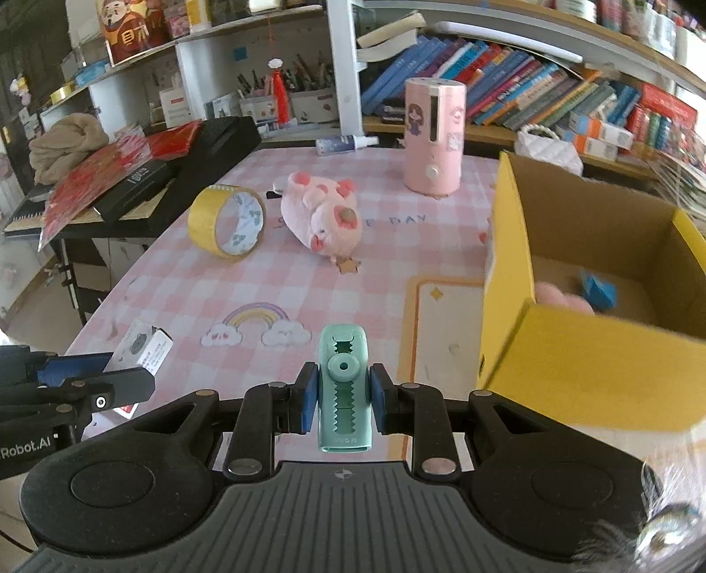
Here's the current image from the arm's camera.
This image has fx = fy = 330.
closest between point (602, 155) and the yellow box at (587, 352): yellow box at (587, 352)
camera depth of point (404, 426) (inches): 3.6
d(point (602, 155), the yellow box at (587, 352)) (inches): 25.0
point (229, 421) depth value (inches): 3.3
